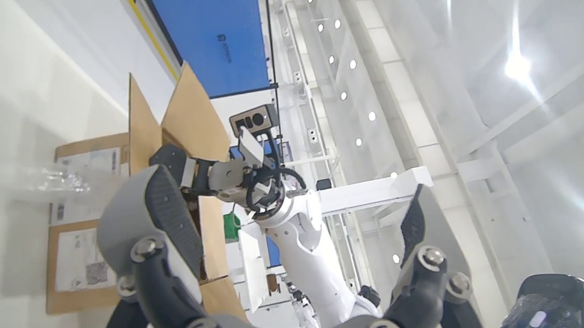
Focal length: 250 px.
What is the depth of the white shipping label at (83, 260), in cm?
33.1
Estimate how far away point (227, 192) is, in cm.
31.0
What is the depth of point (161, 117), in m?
2.281
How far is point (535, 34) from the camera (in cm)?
296.8
